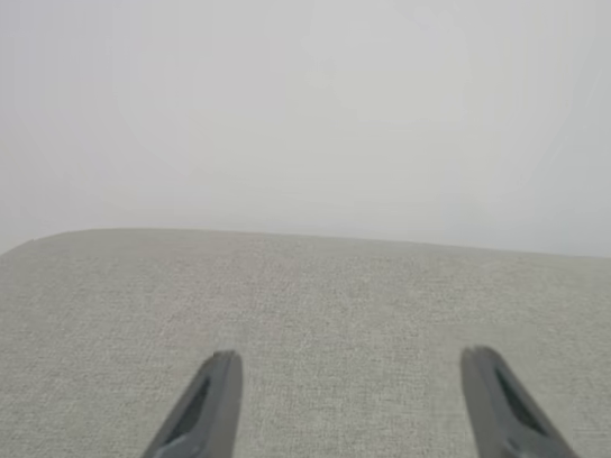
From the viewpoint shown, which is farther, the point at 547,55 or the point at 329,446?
the point at 547,55

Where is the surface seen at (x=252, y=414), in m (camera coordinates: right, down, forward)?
(-0.028, 0.099, 0.291)

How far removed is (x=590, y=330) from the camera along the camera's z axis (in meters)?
0.357

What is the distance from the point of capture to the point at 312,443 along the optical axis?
0.269 meters

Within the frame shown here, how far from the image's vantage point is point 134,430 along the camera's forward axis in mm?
285

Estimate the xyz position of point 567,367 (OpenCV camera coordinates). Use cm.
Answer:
(16.0, 8.4, 31.8)

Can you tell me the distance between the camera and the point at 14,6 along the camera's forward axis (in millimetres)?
638

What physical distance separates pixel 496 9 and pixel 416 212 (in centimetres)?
24.8

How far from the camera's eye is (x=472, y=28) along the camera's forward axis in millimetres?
609

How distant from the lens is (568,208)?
68.5 centimetres

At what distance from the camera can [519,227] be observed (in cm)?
70.0

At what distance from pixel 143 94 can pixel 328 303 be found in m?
0.399

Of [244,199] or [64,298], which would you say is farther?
[244,199]

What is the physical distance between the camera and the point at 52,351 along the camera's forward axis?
356 mm

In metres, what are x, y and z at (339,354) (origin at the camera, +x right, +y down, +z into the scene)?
(0.021, 0.078, 0.337)

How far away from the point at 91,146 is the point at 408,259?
432 mm

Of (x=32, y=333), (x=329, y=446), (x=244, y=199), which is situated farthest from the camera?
(x=244, y=199)

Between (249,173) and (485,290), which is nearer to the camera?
(485,290)

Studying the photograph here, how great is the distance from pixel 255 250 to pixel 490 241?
0.356 meters

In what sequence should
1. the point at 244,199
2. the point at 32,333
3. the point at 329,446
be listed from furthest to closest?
the point at 244,199 > the point at 32,333 > the point at 329,446

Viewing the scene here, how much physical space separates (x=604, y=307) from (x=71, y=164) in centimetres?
61.7

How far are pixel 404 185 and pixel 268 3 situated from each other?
257mm

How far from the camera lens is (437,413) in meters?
0.284
